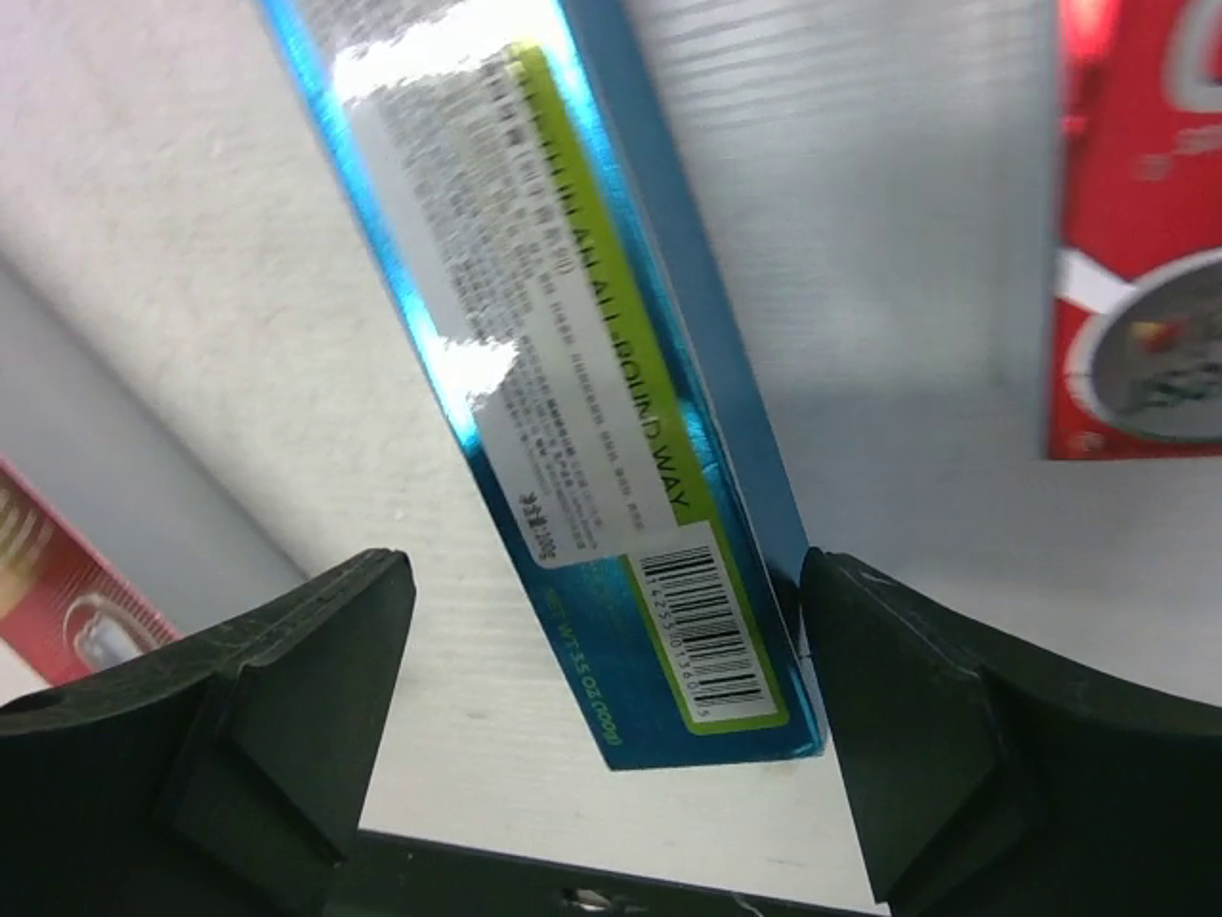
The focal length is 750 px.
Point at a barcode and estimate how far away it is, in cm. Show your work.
Position in the image: (684, 583)
Edges: (661, 645), (741, 615)
Apparent size = sqrt((741 - 661)^2 + (645 - 615)^2) = 85 px
True size: about 1.6 cm
Distance = focal length * true size / apparent size = 750 * 1.6 / 85 = 14.1 cm
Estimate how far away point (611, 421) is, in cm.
12.2
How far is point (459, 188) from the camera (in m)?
0.115
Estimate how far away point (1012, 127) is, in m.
0.131
